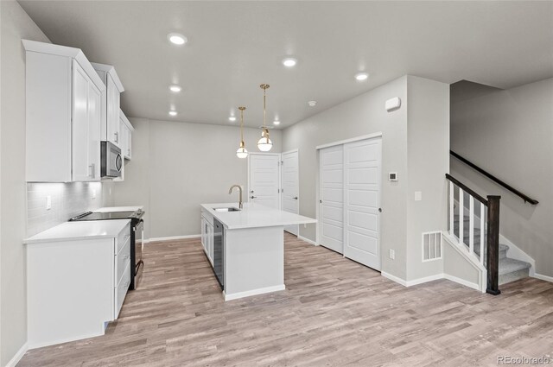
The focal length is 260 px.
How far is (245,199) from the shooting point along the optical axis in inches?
266

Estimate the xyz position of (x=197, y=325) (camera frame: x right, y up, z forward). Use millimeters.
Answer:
(-753, -1350, 2514)

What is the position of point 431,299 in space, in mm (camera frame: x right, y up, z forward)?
(1792, -1338, 3049)

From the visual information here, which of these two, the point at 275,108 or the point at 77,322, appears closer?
the point at 77,322

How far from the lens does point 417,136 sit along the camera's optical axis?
3.52 m

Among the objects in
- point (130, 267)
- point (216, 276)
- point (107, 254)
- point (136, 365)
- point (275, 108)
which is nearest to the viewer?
point (136, 365)

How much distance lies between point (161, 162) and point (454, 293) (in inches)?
229

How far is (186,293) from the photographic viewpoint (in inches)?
127

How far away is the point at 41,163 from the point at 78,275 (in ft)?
3.21

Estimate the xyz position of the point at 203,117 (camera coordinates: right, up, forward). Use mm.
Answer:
(-1571, 1431, 5676)

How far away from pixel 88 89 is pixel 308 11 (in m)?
2.17

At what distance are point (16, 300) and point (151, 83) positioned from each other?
9.49 ft

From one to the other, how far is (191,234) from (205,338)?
415 centimetres

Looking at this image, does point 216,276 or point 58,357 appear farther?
point 216,276

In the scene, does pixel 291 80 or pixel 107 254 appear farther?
pixel 291 80

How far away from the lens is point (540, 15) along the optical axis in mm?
2203

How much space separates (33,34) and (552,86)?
594cm

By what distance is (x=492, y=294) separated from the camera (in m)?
3.16

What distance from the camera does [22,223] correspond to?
2098 mm

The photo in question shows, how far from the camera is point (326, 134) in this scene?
5133 mm

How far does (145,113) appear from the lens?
5383 mm

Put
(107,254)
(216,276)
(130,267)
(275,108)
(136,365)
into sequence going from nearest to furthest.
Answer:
(136,365), (107,254), (130,267), (216,276), (275,108)

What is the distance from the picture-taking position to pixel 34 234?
2.28 m
